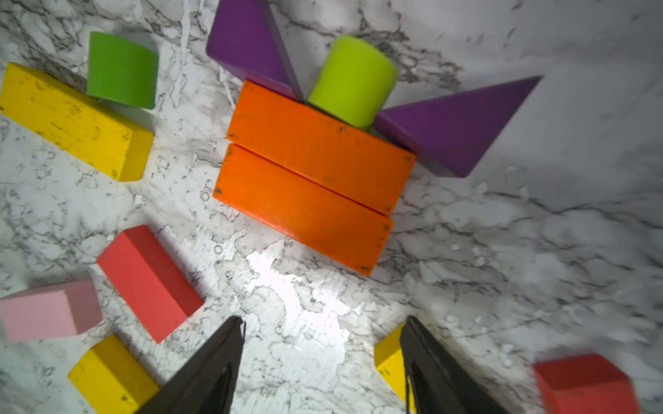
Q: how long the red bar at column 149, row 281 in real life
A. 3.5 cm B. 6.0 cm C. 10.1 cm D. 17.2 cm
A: B
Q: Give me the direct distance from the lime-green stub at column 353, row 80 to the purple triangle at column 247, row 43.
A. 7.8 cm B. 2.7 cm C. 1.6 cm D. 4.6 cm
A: D
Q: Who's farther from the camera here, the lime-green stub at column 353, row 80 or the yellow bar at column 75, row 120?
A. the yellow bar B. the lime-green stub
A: A
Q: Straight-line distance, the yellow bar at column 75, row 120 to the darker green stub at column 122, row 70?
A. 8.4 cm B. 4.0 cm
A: B
